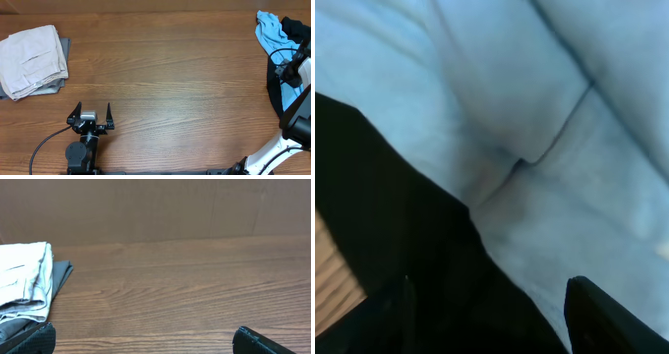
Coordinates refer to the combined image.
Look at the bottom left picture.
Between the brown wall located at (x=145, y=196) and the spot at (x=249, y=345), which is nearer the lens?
the spot at (x=249, y=345)
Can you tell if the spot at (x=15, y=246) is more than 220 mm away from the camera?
yes
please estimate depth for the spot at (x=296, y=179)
552 mm
